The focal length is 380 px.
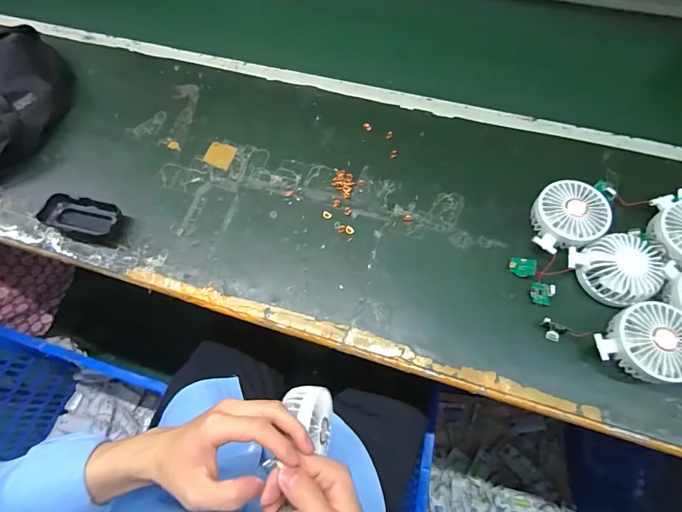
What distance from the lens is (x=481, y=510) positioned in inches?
34.67

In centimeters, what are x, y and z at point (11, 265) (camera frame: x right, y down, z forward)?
(-69.7, 2.1, 79.9)

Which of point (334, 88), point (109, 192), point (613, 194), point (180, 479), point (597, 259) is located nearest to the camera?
point (180, 479)

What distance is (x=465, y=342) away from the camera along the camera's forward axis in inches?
18.41

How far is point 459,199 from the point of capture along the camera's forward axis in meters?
0.546

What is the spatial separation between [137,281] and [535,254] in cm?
53.7

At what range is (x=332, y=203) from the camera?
554 millimetres

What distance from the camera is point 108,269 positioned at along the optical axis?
528mm

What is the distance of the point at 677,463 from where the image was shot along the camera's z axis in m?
0.685

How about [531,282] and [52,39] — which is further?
[52,39]

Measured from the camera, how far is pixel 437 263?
515 mm

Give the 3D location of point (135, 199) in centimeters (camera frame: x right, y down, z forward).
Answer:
(-31.1, -8.6, 57.3)

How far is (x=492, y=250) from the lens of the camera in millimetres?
511

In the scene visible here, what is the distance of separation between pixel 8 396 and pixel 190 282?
738 millimetres

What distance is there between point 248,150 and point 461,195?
0.333 meters

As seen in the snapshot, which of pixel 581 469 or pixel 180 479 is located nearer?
pixel 180 479

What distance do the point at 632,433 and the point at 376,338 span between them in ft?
0.976

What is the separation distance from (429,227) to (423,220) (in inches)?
0.51

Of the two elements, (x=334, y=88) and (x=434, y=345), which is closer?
(x=434, y=345)

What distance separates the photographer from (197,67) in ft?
2.210

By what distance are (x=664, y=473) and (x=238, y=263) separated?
85.6 centimetres

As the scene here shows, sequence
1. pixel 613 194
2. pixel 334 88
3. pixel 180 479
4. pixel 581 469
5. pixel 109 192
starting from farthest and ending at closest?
pixel 581 469 → pixel 334 88 → pixel 109 192 → pixel 613 194 → pixel 180 479

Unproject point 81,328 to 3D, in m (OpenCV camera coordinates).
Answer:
(-0.887, 0.249, 1.294)
